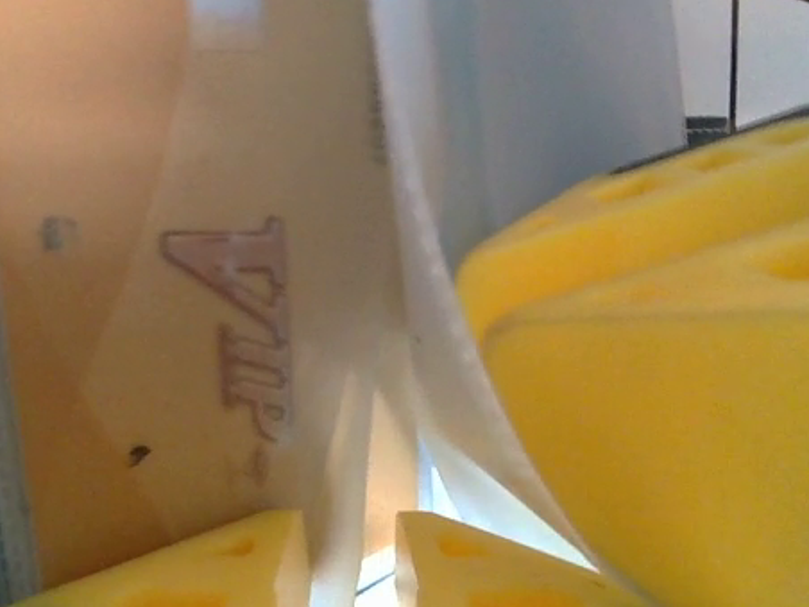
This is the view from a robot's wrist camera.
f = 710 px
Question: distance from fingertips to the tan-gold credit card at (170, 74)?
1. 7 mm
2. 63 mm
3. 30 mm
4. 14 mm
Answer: 2

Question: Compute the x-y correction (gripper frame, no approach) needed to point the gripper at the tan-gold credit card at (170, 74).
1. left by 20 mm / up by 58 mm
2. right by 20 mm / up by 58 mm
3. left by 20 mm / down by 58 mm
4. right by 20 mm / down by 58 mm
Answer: 1

